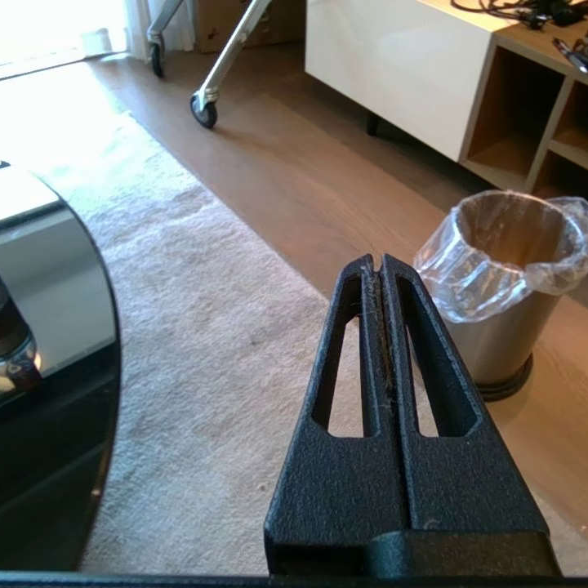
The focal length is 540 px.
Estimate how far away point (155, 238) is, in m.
1.21
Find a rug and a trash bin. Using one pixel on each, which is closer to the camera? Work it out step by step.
Rug: at (223, 311), depth ≈ 106.9 cm
Trash bin: at (510, 251), depth ≈ 92.9 cm
Comparison: 92.9 < 106.9
Closer to the camera: trash bin
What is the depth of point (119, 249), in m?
1.17
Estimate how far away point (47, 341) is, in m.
0.46
